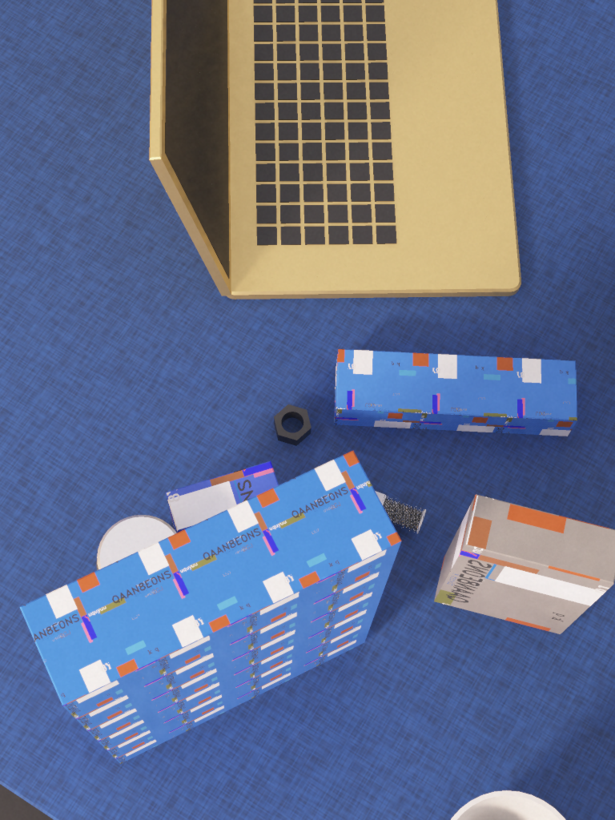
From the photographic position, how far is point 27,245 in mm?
1102

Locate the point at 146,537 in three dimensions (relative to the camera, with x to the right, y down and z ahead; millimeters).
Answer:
(-105, 84, 904)

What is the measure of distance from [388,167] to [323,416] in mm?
217

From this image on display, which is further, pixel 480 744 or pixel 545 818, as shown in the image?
pixel 480 744

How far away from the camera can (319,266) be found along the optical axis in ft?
3.573

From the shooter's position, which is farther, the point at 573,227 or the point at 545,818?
the point at 573,227

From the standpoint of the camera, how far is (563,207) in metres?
1.127

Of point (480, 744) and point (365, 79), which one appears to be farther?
point (365, 79)

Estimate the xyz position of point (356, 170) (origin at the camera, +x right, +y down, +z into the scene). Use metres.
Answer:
(0.040, -0.193, 1.118)

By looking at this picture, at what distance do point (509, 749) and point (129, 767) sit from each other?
268 millimetres

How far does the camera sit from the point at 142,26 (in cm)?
117.5

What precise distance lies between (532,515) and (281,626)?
18.4cm

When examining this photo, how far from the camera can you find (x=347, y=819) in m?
0.958

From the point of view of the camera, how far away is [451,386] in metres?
1.031

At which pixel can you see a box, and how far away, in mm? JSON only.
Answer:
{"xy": [526, 564], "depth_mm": 861}

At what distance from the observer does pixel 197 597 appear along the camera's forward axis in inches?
28.00

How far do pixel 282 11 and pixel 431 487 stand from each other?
430 millimetres

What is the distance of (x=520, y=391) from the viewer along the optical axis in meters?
1.031
